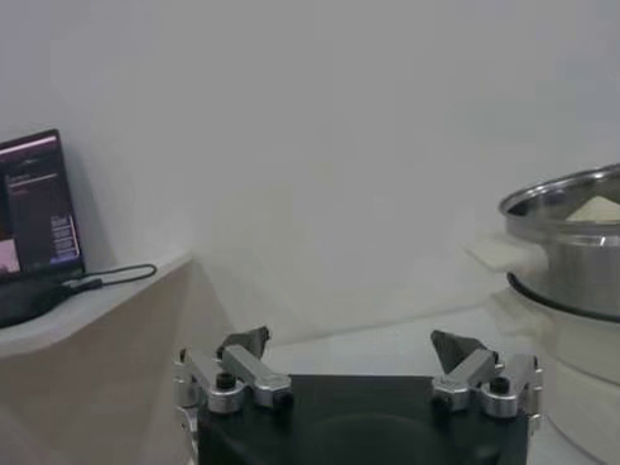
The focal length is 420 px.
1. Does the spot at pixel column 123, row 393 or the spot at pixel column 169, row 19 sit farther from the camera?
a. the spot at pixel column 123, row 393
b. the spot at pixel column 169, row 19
a
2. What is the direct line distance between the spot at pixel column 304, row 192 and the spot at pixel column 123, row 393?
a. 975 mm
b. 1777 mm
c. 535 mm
c
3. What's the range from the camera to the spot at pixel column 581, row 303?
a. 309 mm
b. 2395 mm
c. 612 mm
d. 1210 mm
a
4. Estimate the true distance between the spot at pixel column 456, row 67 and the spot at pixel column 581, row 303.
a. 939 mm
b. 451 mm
b
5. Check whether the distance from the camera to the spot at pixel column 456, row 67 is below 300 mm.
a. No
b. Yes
a
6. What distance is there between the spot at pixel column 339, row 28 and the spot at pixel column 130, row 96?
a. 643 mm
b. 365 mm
b
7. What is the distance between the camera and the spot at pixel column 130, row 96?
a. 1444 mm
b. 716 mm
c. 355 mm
b
